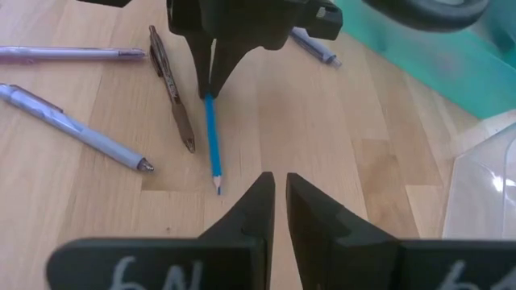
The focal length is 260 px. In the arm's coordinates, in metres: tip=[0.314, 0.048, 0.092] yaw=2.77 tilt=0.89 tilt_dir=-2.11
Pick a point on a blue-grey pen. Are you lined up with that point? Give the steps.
Blue-grey pen: at (317, 46)
Spot straight below the gripper: (244, 234)
Error right in the image ≈ 0.076 m
Error up in the image ≈ 0.205 m
Image right, in the arm's axes = (cos(yaw), sin(yaw)) = (cos(2.77), sin(2.77)) = (-0.932, 0.363)
Image up, in the arm's axes = (-sin(yaw), cos(yaw)) = (-0.363, -0.932)
Move = error right * image right + error up * image up = 0.076 * (-0.932, 0.363) + 0.205 * (-0.363, -0.932) = (-0.145, -0.163) m
Goal = tip + move = (0.314, 0.048) + (-0.145, -0.163) = (0.169, -0.115) m
Distance to move = sqrt((-0.145)^2 + (-0.163)^2) = 0.218 m
Lined up (within 0.02 m)? 0.218 >= 0.02, so no
